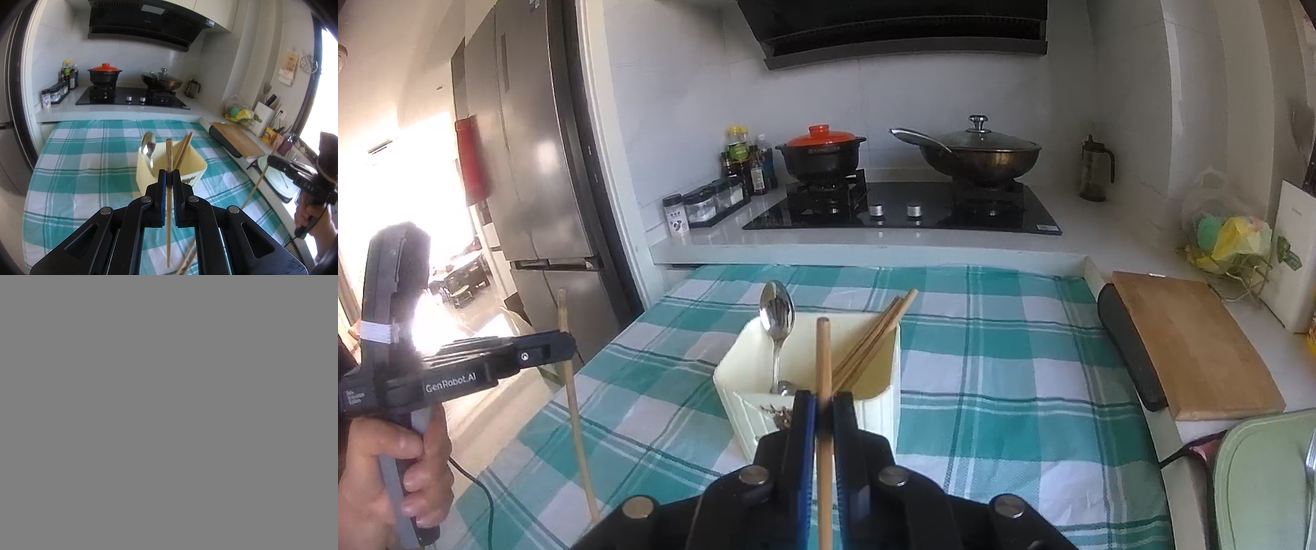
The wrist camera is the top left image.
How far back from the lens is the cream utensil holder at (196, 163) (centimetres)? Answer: The cream utensil holder at (196, 163) appears at a camera distance of 36.6 centimetres.
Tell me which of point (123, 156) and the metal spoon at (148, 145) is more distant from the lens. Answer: Between point (123, 156) and the metal spoon at (148, 145), the greater distance from the camera belongs to point (123, 156).
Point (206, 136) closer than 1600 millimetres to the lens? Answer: yes
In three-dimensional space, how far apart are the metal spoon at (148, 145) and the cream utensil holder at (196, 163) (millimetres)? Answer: The real-world distance between the metal spoon at (148, 145) and the cream utensil holder at (196, 163) is approximately 145 millimetres.
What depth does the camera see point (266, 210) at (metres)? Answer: Point (266, 210) lies at roughly 0.359 metres from the camera.
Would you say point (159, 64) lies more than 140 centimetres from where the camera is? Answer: no
